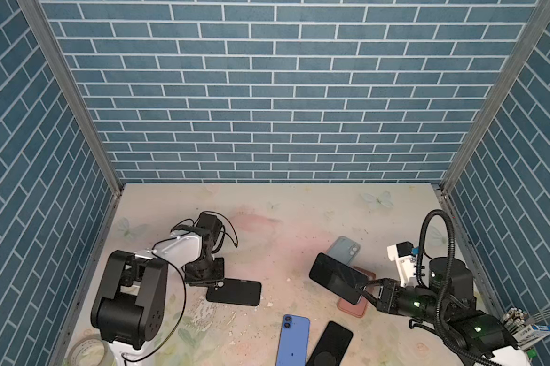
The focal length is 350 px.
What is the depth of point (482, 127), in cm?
106.9
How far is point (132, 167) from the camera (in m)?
1.220
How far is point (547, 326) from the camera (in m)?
0.707
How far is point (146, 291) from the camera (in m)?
0.526
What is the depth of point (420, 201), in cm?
122.5
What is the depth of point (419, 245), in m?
0.672
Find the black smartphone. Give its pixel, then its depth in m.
(332, 346), 0.868 m
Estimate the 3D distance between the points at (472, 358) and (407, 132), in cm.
76.0
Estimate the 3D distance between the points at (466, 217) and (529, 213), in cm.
28.6
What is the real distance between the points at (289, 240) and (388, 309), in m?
0.475
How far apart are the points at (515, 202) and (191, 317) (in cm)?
92.4
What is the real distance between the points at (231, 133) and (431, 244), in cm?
72.7
